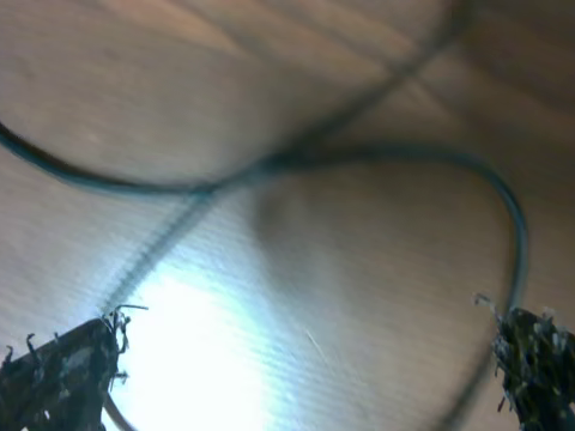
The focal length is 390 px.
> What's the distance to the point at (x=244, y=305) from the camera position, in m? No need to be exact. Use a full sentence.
From the viewpoint of this photo, the point at (x=244, y=305) is 0.17 m away.
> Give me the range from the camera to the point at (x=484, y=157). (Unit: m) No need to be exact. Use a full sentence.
Along the camera's viewing axis, the point at (x=484, y=157) is 0.16 m out.
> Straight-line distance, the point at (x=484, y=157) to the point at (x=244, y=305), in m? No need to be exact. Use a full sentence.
The distance separating the point at (x=484, y=157) and the point at (x=244, y=305) is roughly 0.12 m.
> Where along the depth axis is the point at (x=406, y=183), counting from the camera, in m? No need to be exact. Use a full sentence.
The point at (x=406, y=183) lies at roughly 0.16 m from the camera.
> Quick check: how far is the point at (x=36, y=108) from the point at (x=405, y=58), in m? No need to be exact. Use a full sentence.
A string stretched from the point at (x=36, y=108) to the point at (x=405, y=58) would measure 0.16 m.
